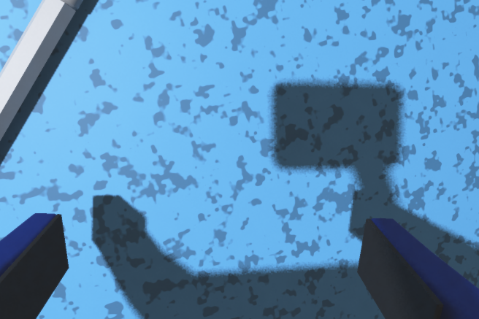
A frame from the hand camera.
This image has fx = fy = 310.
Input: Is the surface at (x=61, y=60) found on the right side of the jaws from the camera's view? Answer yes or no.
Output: no
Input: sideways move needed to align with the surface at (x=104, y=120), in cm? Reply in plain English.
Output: I need to move sideways to line up with the surface at (x=104, y=120), and the move is 4 centimeters left.
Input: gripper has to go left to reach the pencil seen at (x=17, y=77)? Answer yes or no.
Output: yes
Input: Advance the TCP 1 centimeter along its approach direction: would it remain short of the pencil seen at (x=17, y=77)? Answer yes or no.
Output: yes
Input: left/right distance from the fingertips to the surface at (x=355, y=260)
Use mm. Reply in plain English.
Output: Centering the tool tip on the surface at (x=355, y=260) calls for a sideways translation of 68 millimeters right.
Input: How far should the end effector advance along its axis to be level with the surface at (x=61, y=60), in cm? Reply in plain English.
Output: Along the tool axis, the surface at (x=61, y=60) sits beyond the tool tip by 3 centimeters.
